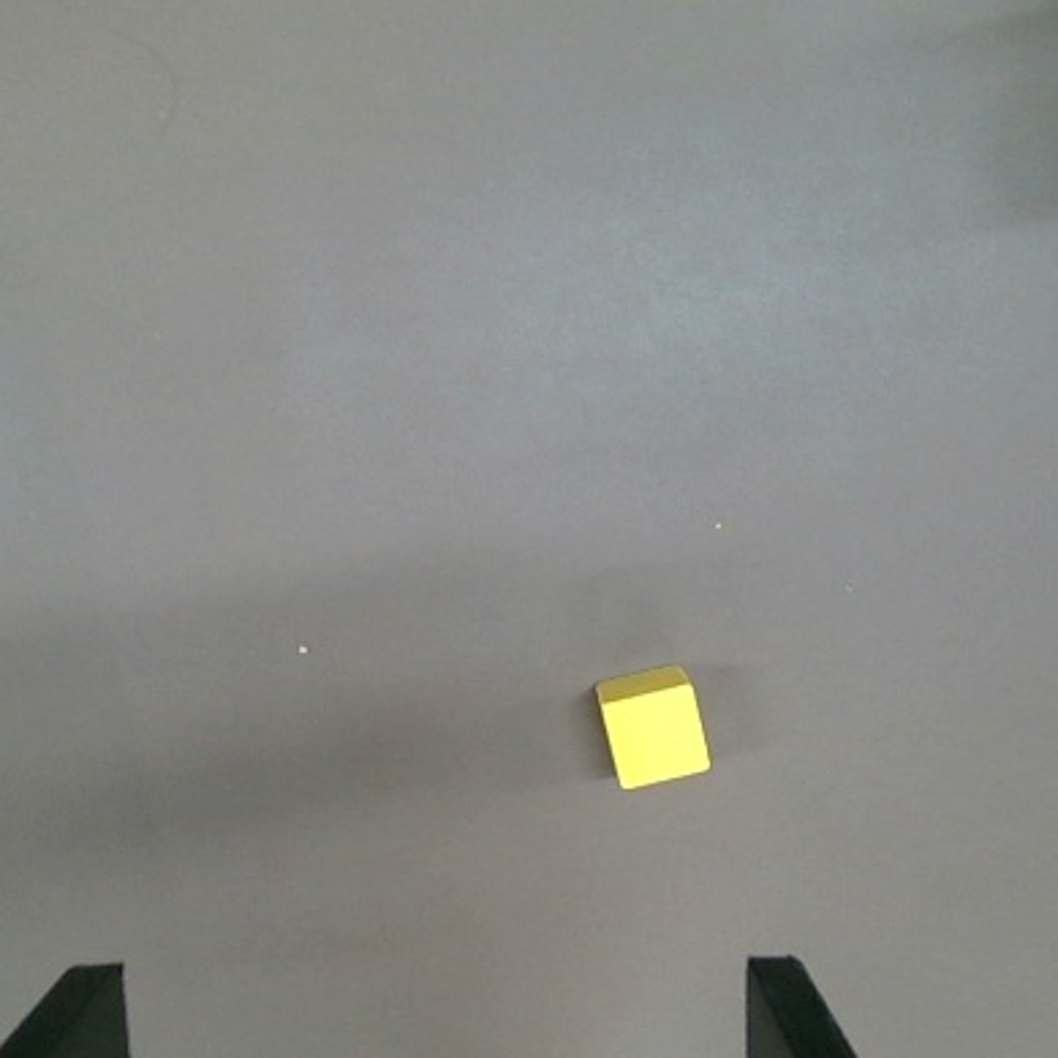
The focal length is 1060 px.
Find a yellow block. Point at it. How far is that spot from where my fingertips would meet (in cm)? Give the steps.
Where the fingertips would meet: pixel (437, 980), depth ≈ 16.4 cm
Yellow block: pixel (648, 708), depth ≈ 55.6 cm
Ahead = object depth - fingertip depth = 55.6 - 16.4 = 39.2 cm
Right of the fingertips ≈ 8.5 cm
Down from the fingertips ≈ -0.1 cm
Total distance = sqrt(ahead^2 + right^2 + down^2) = sqrt(39.2^2 + 8.5^2 + (-0.1)^2) = 40.1 cm
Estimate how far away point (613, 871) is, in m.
0.62
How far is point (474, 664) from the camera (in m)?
0.60
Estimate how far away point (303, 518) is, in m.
0.59
